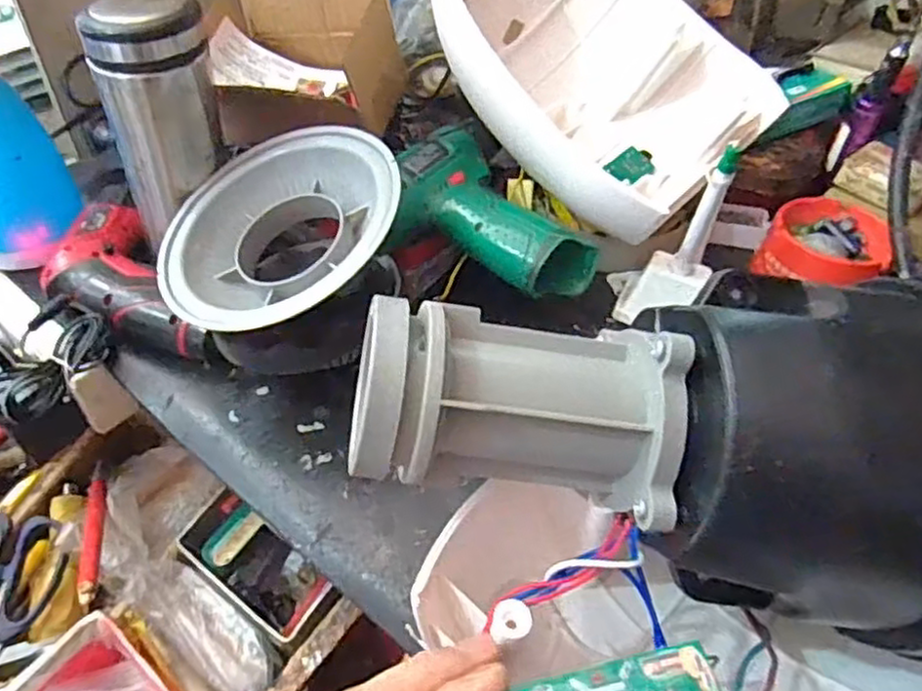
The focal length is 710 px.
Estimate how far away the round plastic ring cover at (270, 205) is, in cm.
43.5
